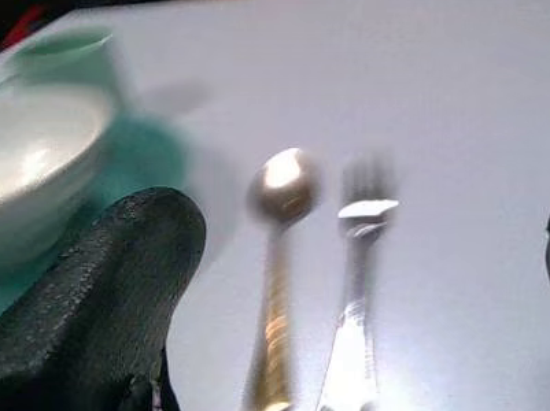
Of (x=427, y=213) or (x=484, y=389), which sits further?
(x=427, y=213)

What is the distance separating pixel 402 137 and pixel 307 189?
93 mm

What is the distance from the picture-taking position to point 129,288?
76 mm

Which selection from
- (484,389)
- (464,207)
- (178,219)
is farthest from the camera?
(464,207)

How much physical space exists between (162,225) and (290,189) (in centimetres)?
24.3

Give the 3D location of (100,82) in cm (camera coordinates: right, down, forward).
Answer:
(-13.1, -9.4, 43.2)

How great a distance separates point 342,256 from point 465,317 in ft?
0.239

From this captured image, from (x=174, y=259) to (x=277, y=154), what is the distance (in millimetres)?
309

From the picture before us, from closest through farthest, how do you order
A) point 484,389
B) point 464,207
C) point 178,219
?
1. point 178,219
2. point 484,389
3. point 464,207

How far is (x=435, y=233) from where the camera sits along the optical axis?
0.295 meters

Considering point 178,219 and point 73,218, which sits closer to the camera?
point 178,219

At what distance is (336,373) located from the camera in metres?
0.238

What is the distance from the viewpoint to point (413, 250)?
0.944ft

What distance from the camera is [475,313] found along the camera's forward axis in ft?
0.809

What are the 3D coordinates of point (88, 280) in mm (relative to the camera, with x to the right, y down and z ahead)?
(-23, 9, 71)

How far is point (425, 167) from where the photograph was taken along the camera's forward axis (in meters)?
0.347

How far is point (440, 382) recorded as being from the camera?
0.223 metres

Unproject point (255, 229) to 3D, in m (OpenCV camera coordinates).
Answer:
(-0.011, 0.014, 0.329)

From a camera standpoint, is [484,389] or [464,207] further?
[464,207]

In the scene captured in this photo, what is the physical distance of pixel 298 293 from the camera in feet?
0.918

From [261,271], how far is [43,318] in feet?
0.770

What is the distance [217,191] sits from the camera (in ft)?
1.221
